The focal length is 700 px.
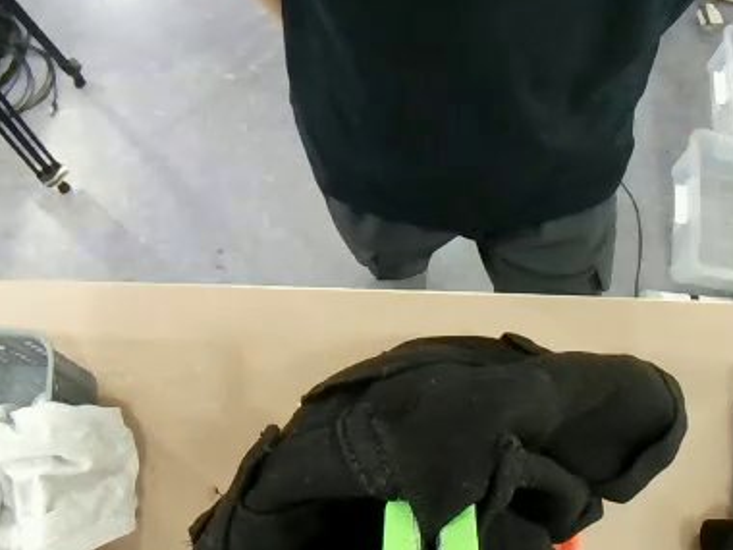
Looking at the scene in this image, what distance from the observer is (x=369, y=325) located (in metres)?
0.636

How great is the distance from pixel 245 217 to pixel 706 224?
43.73 inches

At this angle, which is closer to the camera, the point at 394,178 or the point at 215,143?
the point at 394,178

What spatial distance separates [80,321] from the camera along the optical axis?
63.1 cm

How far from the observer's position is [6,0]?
4.062 ft

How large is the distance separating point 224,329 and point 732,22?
1879 mm

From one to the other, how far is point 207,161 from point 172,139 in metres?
0.109

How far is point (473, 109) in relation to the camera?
515 millimetres

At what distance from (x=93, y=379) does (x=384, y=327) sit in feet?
0.898

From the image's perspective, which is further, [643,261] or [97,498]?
[643,261]

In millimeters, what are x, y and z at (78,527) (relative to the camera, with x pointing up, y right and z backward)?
(-186, -221, -473)

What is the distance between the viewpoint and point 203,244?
1.558 m

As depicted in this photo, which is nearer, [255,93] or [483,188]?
[483,188]

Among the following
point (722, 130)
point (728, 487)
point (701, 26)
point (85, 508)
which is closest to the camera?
point (85, 508)

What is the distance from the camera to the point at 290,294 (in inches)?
25.30

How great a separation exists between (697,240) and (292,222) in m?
0.927

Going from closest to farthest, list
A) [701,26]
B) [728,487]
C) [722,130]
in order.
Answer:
[728,487]
[722,130]
[701,26]

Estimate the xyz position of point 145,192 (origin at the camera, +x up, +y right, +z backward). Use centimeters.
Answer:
(19.9, -52.1, -159.0)

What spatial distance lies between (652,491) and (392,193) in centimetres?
38.4

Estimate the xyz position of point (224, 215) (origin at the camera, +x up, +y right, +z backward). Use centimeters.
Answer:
(13.9, -32.5, -157.8)

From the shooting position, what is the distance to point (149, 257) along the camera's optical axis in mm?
1547

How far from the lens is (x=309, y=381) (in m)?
0.621

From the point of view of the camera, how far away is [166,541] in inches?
22.74
